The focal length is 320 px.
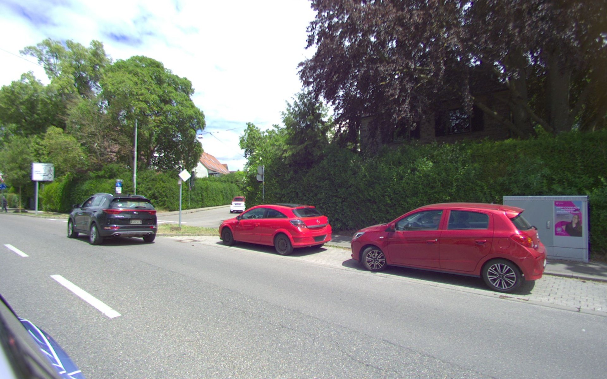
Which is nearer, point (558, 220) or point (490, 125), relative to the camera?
point (558, 220)

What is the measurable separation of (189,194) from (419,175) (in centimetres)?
2955

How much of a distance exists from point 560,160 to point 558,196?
1260 millimetres

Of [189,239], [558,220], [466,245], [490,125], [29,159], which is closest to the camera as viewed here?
[466,245]

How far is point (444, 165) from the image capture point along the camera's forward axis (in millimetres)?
10251

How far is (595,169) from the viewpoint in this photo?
25.9 ft

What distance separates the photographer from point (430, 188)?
1043cm

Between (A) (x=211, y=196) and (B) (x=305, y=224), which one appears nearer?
(B) (x=305, y=224)

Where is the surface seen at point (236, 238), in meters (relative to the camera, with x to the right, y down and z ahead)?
(-2.01, 1.58, 10.15)

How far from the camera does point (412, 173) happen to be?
11000 mm

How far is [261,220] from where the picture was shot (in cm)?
946

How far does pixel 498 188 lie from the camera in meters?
9.03

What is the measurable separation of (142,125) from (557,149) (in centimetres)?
3164

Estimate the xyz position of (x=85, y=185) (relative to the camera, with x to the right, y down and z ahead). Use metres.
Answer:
(-20.65, -0.30, 30.52)

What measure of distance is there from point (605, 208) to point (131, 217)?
12.2 metres

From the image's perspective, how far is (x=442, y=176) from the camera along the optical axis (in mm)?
10226

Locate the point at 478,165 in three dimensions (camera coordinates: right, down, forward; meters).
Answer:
(5.48, -0.68, 9.63)

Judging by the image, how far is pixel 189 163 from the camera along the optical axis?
3456 centimetres

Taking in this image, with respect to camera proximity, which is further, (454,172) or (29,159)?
(29,159)

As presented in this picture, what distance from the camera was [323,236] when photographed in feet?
29.5

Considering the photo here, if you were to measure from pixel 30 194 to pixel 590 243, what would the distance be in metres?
53.7

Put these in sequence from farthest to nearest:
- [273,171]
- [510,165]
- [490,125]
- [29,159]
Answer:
[29,159], [490,125], [273,171], [510,165]

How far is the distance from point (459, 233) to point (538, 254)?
3.91 feet
